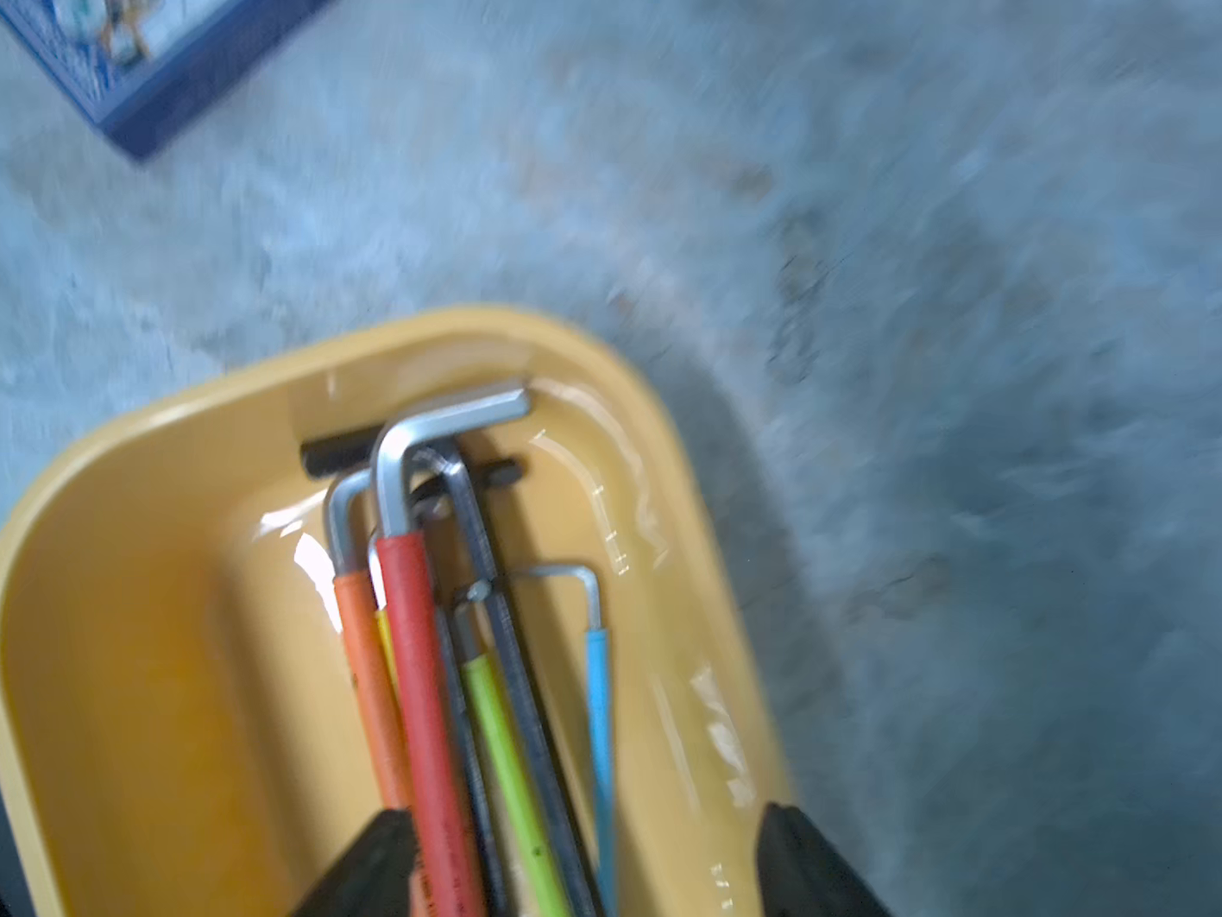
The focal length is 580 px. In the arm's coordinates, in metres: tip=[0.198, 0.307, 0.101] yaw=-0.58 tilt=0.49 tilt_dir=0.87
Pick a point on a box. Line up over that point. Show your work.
Box: at (141, 59)
Where the gripper would land: (558, 689)
Offset right in the image ≈ -0.133 m
Offset up in the image ≈ 0.185 m
Image right, in the arm's axes = (cos(yaw), sin(yaw)) = (cos(-0.58), sin(-0.58)) = (0.836, -0.548)
Image up, in the arm's axes = (-sin(yaw), cos(yaw)) = (0.548, 0.836)
Move = offset right · image right + offset up · image up = -0.133 · (0.836, -0.548) + 0.185 · (0.548, 0.836) = (-0.010, 0.228) m
New position = tip + move = (0.198, 0.307) + (-0.010, 0.228) = (0.188, 0.535) m
Distance to move = √((-0.010)² + 0.228²) = 0.228 m
Lined up already (within 0.02 m)? 0.228 ≥ 0.02, so no
